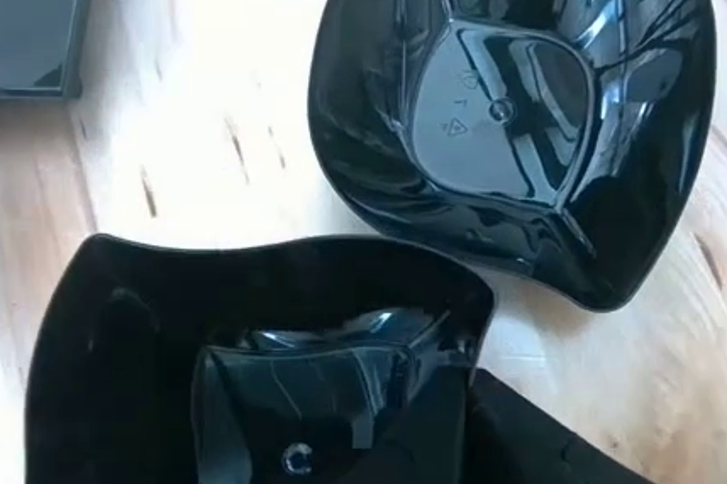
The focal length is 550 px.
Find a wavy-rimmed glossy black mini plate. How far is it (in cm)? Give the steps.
Pixel: (509, 100)
Edges: (316, 148), (702, 148)
Size in pixels = 702 - 316 = 386 px
Actual size ~ 8.1 cm
Distance from the camera = focal length * actual size / size in pixels = 550 * 8.1 / 386 = 11.5 cm
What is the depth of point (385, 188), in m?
0.121
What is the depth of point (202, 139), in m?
0.147
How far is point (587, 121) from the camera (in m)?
0.118
